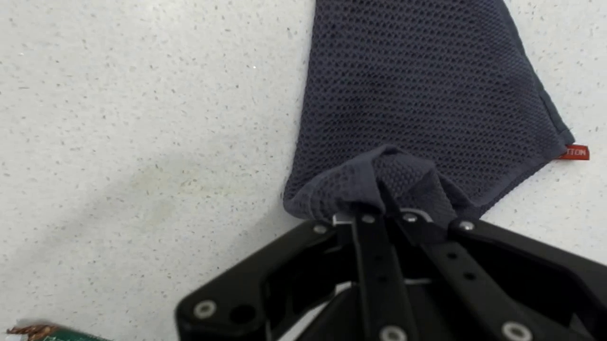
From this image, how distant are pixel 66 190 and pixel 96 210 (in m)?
0.026

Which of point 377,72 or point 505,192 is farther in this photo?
point 505,192

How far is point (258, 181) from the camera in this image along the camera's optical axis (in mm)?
280

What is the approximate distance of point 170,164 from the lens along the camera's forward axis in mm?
268

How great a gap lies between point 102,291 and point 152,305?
0.042 m

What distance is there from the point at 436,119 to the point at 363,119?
5.9 centimetres

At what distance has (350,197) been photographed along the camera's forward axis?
0.147 metres

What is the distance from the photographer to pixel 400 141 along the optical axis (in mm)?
277

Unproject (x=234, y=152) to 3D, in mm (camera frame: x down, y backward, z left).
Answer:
(-11, -271, 56)

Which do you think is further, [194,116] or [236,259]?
[236,259]

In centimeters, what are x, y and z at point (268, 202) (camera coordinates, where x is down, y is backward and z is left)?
(3.0, -28.7, 3.2)

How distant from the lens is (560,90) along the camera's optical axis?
28.7 centimetres

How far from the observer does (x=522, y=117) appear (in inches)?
11.11

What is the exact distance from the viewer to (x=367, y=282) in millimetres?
86

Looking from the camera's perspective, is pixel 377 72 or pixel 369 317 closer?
pixel 369 317

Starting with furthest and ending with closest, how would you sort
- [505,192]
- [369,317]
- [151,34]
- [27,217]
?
[505,192], [27,217], [151,34], [369,317]

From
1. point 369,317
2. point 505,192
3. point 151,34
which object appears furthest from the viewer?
point 505,192

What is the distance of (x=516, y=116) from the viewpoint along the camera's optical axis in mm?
281

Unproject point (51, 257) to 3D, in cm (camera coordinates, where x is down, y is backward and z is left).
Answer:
(7.3, -27.9, 20.5)

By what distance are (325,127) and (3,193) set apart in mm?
246

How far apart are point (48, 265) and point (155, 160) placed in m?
0.127

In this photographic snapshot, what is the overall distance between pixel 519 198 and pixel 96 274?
37.5 cm

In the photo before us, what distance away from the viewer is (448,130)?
277mm
